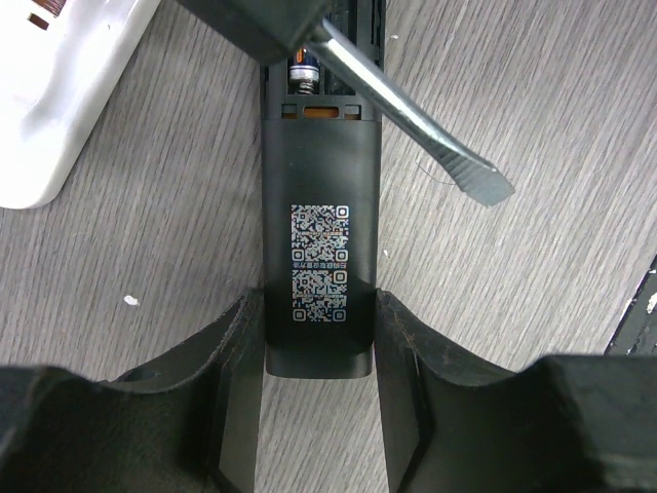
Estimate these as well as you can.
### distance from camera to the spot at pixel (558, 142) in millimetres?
151

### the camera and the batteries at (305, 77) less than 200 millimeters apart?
yes

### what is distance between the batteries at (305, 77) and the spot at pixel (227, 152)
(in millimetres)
39

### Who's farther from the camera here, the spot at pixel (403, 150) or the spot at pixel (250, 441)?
spot at pixel (403, 150)

